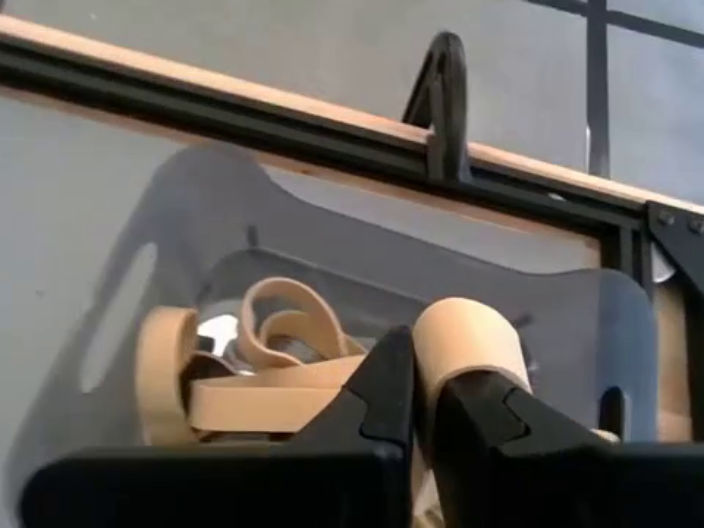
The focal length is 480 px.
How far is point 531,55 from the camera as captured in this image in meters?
1.50

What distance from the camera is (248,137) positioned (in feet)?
0.90

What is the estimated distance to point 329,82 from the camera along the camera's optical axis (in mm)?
1367

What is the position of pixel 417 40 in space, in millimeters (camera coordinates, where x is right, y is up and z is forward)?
(202, 688, 1466)

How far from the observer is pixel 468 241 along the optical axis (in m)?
0.27

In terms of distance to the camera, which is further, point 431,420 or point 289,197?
point 289,197

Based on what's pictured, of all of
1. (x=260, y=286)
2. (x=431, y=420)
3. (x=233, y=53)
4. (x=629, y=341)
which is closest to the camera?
(x=431, y=420)

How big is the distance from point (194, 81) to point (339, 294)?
14.6 centimetres

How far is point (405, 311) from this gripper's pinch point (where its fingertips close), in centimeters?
14.7

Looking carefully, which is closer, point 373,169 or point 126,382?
point 126,382

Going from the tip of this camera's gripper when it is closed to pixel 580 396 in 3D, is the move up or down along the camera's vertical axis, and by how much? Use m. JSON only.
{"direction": "down", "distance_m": 0.049}

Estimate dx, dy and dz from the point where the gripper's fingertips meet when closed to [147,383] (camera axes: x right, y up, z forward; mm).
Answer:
(-92, -26, 75)

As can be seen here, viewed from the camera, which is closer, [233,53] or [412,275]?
[412,275]

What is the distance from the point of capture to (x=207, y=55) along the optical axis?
1.35 m

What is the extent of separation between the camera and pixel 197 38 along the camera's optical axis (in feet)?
4.49

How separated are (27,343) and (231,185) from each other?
0.12 meters

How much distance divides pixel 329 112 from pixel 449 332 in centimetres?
21.7

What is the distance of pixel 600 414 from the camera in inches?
9.33

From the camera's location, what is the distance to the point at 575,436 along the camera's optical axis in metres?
0.06

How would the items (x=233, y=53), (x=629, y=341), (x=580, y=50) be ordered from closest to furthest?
(x=629, y=341)
(x=233, y=53)
(x=580, y=50)

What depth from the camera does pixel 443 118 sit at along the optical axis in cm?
26.6

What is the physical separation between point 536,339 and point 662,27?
1907 mm

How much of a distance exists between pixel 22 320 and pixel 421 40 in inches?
58.09

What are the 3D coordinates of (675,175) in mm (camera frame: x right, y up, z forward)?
(973, 267, 1392)

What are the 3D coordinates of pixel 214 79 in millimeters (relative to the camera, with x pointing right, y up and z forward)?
(-79, 106, 278)

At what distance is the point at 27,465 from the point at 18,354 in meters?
0.05

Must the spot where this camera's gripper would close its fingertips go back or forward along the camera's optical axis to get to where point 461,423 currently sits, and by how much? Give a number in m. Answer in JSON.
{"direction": "back", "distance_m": 0.039}
